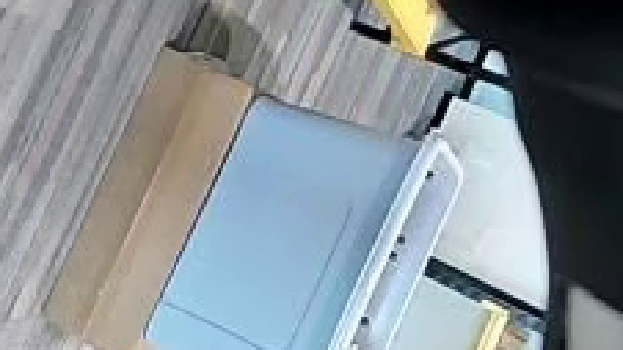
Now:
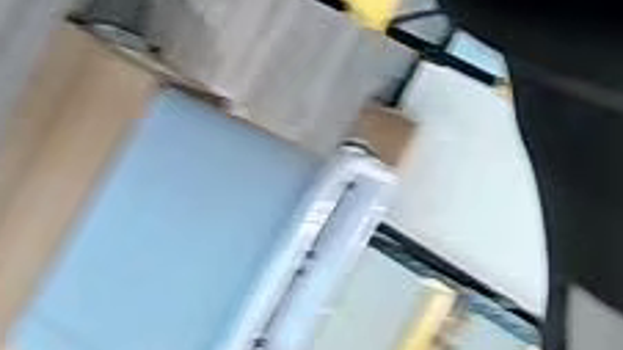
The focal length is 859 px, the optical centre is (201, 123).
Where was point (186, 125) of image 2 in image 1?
[281, 124]
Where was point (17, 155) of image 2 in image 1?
[136, 168]
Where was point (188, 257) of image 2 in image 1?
[299, 236]
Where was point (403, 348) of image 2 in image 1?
out of view
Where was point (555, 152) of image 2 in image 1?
on the gripper
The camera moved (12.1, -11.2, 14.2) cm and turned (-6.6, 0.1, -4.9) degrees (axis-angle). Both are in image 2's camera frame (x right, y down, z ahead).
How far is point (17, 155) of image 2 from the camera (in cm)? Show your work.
Same point in image 1: (136, 168)
Lens distortion: small
Corrected for the turn = (136, 168) rotated by (6.6, -0.1, 4.9) degrees = (135, 63)
Disparity in x = 135 - 17 = 118 px
Pixels from centre = 135 - 201 = -66 px
Depth = (focal length * move right - pixels from centre * move ahead) / disparity = (859 * 12.1 - (-66) * 14.2) / 118 = (10393.9 - (-937.2)) / 118 = 11331.1 / 118 = 96.0 cm
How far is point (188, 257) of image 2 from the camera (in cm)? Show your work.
Same point in image 1: (299, 236)
Lens distortion: small
Corrected for the turn = (299, 236) rotated by (6.6, -0.1, 4.9) degrees = (291, 144)
Disparity in y = 144 - 257 = -113 px
Pixels from centre = 144 - 123 = 21 px
Depth = (focal length * move down - pixels from centre * move ahead) / disparity = (859 * (-11.2) - 21 * 14.2) / (-113) = (-9620.8 - 298.2) / (-113) = -9919 / (-113) = 87.8 cm
